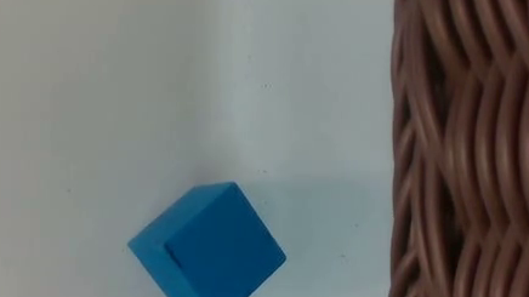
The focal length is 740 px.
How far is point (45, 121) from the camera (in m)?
0.364
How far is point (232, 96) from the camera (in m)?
0.412
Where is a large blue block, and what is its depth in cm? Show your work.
Pixel: (208, 251)
Edge pixels: (163, 289), (257, 216)
Size in pixels = sqrt((257 - 163)^2 + (289 - 216)^2) = 119 px
Real size ≈ 6.2 cm
Distance from the camera = focal length * real size / size in pixels = 740 * 6.2 / 119 = 38.6 cm
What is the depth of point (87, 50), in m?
0.374
